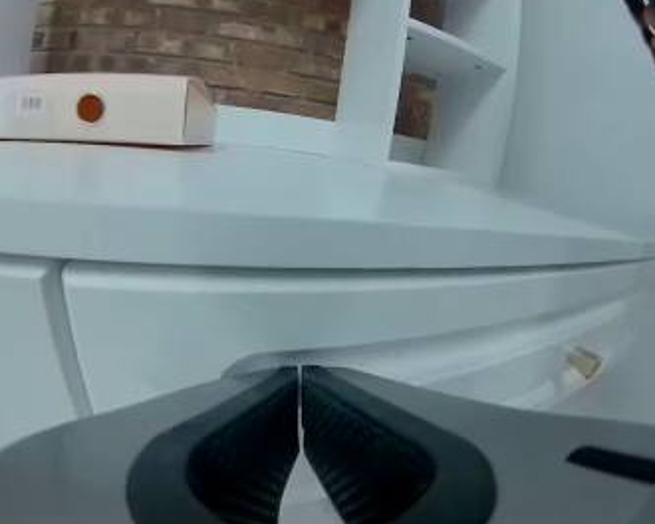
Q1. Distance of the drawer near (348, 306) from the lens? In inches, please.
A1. Approx. 4.1 inches.

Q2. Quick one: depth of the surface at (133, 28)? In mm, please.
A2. Approx. 456 millimetres.

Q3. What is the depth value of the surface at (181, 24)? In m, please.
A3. Approx. 0.492 metres.

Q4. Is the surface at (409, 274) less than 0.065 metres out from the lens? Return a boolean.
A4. False

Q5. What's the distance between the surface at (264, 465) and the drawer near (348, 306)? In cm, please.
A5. Approx. 6.0 centimetres.

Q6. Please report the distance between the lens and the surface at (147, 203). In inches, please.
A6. Approx. 2.5 inches.

